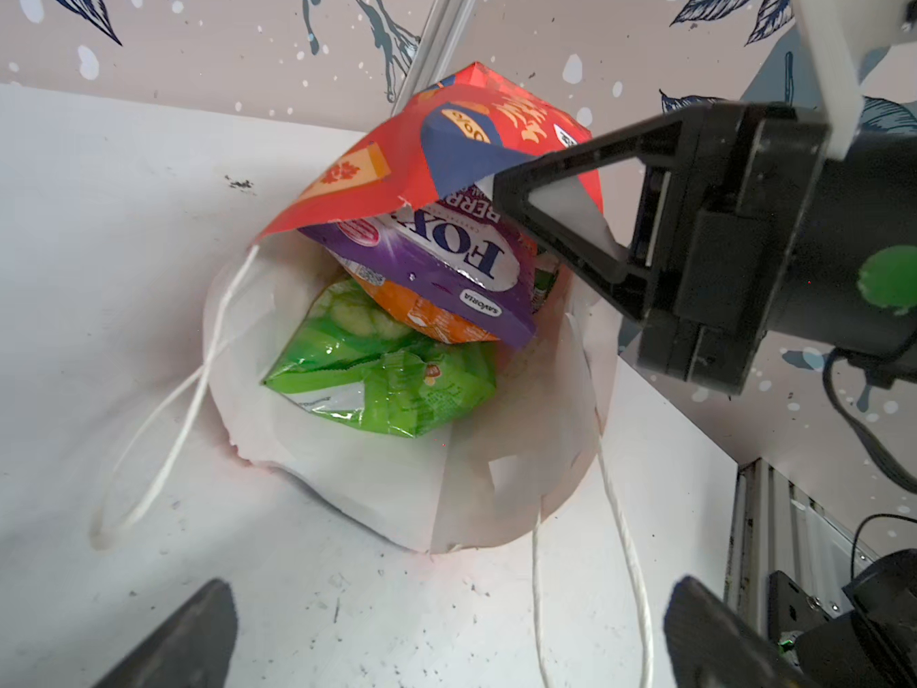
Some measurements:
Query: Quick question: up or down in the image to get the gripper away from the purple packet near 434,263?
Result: Down.
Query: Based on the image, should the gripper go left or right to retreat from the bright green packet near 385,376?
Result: Right.
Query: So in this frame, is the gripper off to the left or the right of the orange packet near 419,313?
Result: Right.
